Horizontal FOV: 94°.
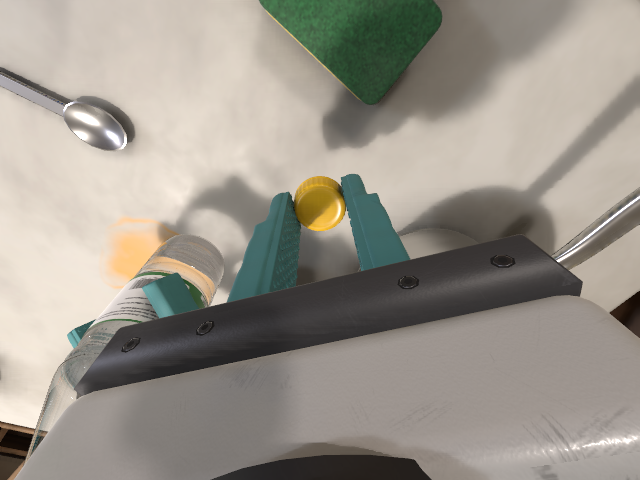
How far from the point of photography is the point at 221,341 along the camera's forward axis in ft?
0.225

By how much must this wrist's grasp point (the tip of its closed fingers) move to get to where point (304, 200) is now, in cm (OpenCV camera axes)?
(-0.9, 0.1, -1.3)

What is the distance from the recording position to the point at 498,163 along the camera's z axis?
25.3cm

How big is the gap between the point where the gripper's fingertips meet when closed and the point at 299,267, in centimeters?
12.9

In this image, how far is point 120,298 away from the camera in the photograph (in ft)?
0.657

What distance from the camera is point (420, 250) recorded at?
0.250 m

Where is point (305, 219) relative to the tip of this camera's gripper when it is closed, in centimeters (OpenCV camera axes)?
(-0.9, 1.1, -0.7)

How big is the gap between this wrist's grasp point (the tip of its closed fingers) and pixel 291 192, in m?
0.083

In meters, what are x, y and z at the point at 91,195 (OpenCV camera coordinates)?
(-0.197, -0.038, 0.258)

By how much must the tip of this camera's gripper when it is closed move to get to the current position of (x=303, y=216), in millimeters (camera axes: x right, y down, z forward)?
(-10, 10, -8)

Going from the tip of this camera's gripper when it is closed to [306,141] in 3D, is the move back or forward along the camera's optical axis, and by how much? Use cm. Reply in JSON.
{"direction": "forward", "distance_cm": 5.6}

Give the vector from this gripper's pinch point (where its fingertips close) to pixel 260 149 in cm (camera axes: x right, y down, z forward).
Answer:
(-4.8, -5.0, 5.8)

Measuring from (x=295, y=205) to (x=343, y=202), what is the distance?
0.091 ft

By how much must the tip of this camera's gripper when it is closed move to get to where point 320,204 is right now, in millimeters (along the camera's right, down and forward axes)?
(0, 3, -12)

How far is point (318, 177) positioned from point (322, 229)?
31mm

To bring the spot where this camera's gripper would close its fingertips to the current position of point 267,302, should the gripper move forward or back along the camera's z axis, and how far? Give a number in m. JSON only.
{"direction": "back", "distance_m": 0.108}

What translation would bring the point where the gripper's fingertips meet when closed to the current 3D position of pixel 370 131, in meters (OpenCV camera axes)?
(0.040, -0.062, 0.053)

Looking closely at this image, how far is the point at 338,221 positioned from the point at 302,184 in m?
0.030

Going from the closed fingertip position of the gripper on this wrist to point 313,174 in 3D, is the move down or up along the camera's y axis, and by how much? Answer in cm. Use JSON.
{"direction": "up", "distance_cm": 3.2}

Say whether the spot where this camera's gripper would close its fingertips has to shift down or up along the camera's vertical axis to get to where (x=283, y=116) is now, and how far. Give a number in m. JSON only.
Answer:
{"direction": "up", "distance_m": 0.071}
